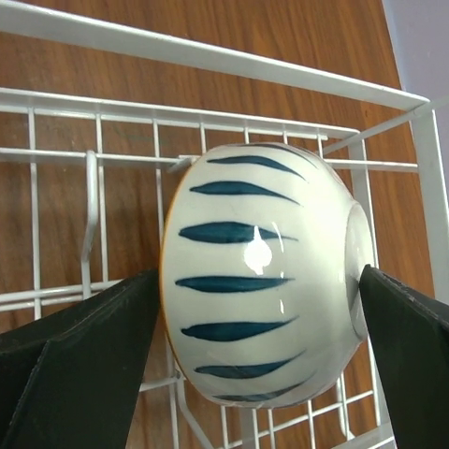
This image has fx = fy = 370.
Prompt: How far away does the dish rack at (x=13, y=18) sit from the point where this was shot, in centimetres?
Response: Estimated at 10.4 cm.

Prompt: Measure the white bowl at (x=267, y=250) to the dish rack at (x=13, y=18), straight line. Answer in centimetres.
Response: Roughly 9.9 cm in a straight line.

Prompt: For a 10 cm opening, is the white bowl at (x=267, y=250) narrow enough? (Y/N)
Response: Y

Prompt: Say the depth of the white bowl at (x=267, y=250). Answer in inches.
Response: 4.4 in, roughly.

